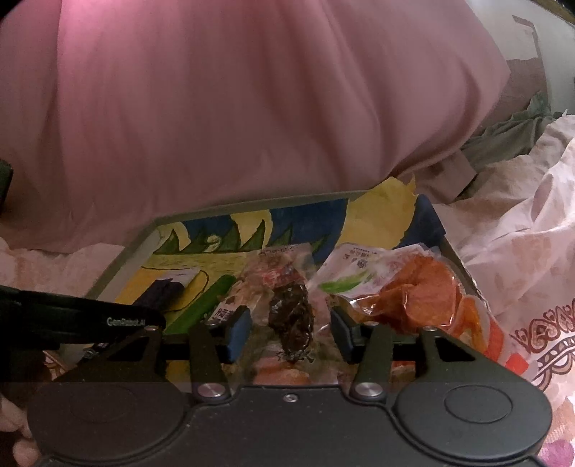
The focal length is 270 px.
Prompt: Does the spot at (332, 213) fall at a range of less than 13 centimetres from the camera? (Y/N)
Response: N

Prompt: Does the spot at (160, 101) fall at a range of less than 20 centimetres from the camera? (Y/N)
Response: N

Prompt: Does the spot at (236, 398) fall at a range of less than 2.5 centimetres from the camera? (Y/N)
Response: N

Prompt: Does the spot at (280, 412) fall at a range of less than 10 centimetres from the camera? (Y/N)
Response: Y

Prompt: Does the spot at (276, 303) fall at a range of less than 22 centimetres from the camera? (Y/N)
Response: Y

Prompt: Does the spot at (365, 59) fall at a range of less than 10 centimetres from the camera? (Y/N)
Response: N

